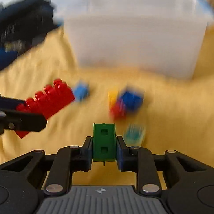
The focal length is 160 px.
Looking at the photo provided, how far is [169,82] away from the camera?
0.859 feet

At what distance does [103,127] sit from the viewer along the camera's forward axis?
0.443 feet

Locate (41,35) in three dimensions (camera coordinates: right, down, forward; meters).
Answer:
(-0.423, -0.464, 0.930)

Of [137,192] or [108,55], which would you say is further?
[108,55]

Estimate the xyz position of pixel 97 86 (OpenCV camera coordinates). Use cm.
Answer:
(-1.6, -3.5, 27.9)

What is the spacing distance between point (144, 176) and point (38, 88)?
0.279 m

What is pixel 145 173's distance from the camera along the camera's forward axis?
0.228 feet

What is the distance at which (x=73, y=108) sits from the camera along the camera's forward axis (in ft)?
0.833

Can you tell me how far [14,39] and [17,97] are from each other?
795 millimetres

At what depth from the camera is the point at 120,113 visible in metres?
0.219

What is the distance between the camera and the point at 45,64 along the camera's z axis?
1.130 ft

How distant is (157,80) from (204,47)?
0.184m

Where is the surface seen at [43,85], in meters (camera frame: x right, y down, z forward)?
(-0.122, -0.040, 0.297)

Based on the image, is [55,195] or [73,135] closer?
[55,195]

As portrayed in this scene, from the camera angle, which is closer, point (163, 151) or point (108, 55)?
point (163, 151)

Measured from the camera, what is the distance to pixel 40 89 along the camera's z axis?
292mm

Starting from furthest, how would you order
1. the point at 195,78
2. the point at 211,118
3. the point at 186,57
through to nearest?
the point at 195,78 → the point at 186,57 → the point at 211,118

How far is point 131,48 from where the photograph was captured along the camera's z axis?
250mm

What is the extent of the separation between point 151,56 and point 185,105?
9.5 centimetres

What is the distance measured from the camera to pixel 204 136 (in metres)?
0.188

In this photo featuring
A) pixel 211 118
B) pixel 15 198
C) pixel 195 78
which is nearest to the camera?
pixel 15 198

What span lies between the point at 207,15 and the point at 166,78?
0.437 ft

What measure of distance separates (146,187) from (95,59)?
10.48 inches
